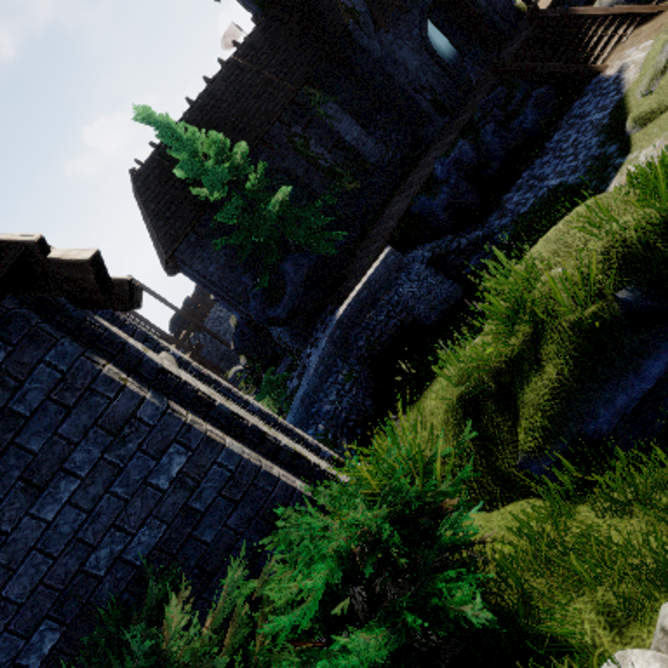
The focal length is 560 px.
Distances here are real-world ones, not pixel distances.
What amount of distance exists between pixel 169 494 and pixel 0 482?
1.16 meters

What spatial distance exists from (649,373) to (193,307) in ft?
173

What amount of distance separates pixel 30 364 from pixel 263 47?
2583 cm

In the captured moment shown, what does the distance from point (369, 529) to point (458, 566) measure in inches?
22.6

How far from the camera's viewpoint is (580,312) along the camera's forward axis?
17.0 ft

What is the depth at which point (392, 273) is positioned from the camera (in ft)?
58.7

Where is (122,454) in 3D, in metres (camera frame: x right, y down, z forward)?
(-1.63, 0.95, 4.50)

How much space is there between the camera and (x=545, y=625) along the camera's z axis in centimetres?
327

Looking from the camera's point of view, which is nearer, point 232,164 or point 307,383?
point 307,383

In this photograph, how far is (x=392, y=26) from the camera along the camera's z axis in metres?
24.0

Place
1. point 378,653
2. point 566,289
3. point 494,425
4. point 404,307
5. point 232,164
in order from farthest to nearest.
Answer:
point 232,164, point 404,307, point 494,425, point 566,289, point 378,653

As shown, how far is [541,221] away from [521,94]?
7.58 meters

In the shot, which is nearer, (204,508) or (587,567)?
(587,567)

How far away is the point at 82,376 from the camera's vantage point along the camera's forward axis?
440 cm

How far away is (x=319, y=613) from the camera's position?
3.47 metres

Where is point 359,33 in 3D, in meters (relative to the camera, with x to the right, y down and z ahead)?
(1.18, -12.64, 23.95)

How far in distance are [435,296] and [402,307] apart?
1.11 m

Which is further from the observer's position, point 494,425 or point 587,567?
point 494,425

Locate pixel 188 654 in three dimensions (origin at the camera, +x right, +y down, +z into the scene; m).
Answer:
(-0.82, 1.85, 3.24)

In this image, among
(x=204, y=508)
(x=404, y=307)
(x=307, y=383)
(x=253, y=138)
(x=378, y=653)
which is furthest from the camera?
(x=253, y=138)

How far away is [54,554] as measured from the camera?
439 centimetres

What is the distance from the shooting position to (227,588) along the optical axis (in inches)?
135

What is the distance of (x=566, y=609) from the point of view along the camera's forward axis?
3.12 meters
